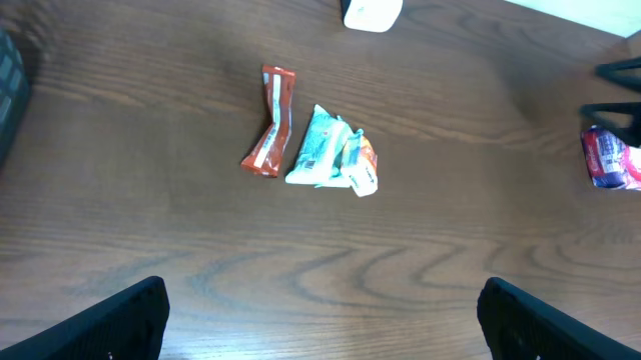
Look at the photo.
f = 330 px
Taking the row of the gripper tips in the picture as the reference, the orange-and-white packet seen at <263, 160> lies above it.
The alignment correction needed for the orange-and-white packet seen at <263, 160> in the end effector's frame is 7.8 cm to the left and 9.1 cm down.
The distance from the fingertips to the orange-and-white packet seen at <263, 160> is 34.4 cm.
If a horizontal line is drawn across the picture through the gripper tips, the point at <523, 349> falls below it.
